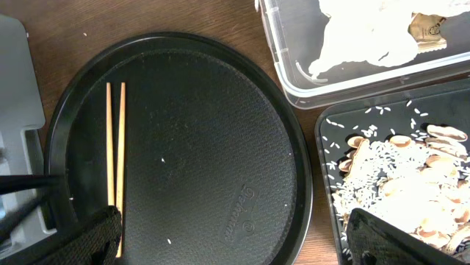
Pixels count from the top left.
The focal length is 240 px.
<question>Where is the shallow black tray at x=441, y=99 relative to my fingertips, in my own frame (cm)? Round it. Answer in JSON. Positive means right and up and forward.</question>
<answer>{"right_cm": 20, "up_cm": 0, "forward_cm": 15}</answer>
